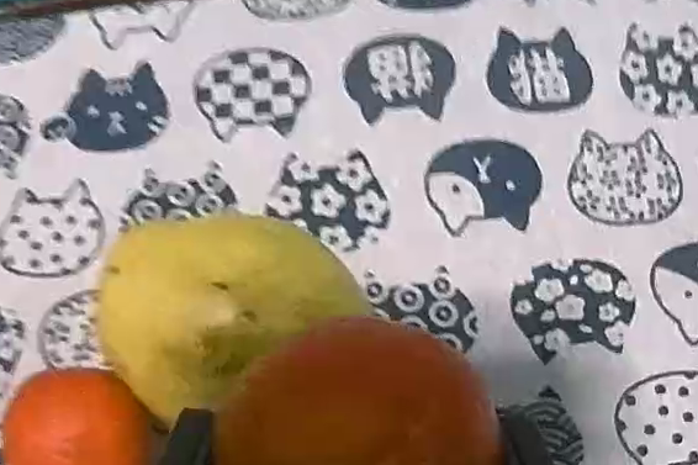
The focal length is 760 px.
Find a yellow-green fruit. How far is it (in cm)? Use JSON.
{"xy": [197, 300], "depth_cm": 18.7}
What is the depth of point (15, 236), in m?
0.26
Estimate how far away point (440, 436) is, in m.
0.10
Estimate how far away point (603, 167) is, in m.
0.26
